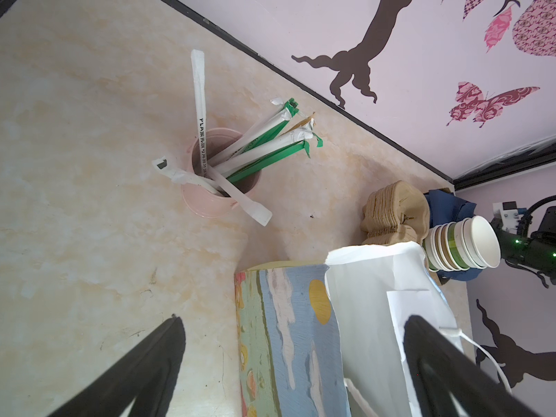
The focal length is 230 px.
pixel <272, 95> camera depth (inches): 20
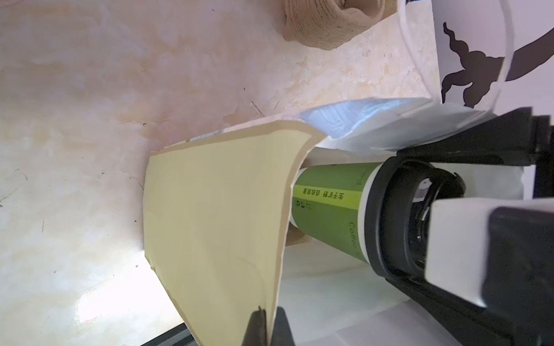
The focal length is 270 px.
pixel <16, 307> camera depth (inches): 9
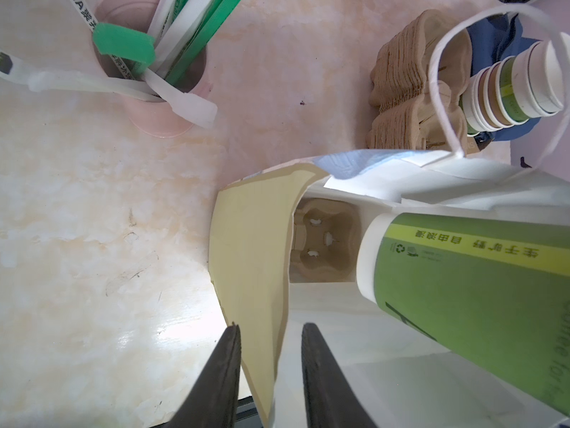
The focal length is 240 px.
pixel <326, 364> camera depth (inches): 3
